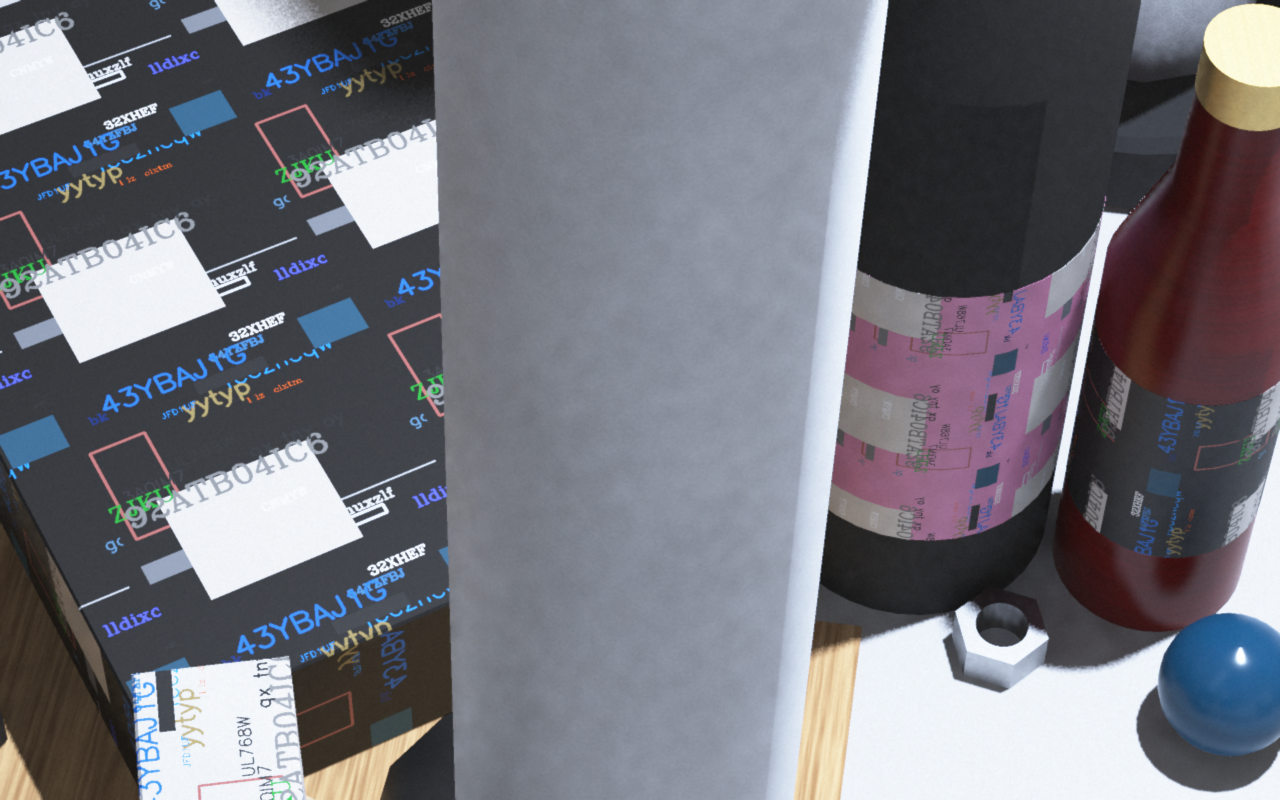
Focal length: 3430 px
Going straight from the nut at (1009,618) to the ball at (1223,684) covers 79 mm.
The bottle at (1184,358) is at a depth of 962 mm.
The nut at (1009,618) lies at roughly 1061 mm from the camera.
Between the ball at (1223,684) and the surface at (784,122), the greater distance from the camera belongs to the ball at (1223,684).
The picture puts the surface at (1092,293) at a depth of 1151 mm.
